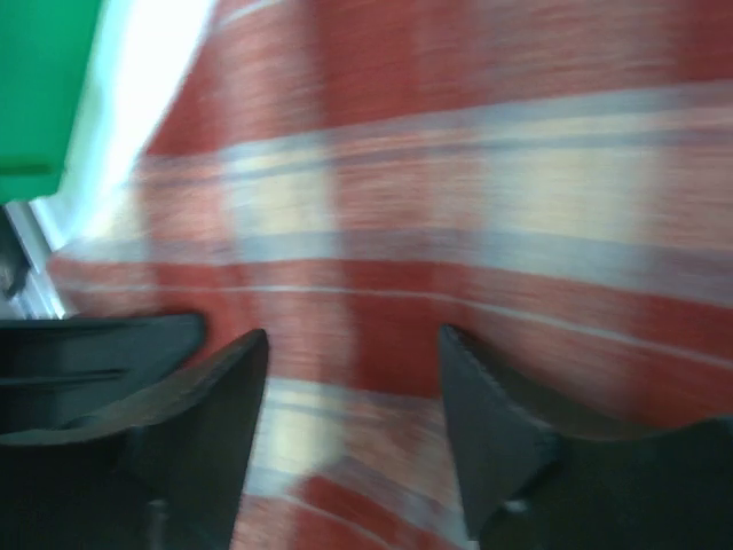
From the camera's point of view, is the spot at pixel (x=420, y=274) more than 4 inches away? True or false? true
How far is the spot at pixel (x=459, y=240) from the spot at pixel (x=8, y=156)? 11.5 inches
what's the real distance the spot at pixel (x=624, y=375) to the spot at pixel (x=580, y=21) 3.2 inches
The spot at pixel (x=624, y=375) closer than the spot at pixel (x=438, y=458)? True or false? true
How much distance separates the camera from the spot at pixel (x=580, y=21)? 4.0 inches
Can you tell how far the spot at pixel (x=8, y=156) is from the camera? 10.8 inches
